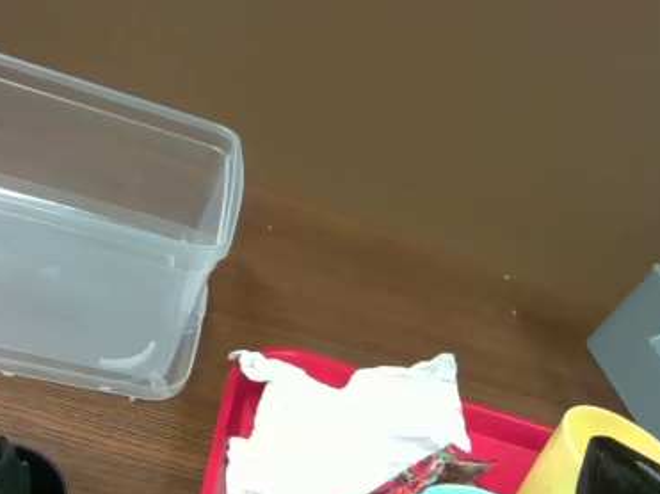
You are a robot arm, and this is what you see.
Prompt: Check the distance from my fingertips to the red tray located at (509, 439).
Response: 348 mm.

Prompt: What forward distance along the tool axis separates the fingertips from the white paper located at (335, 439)?
Response: 171 mm.

Prompt: What lateral correction lines the TCP up with the white paper?
Response: Right 18 mm.

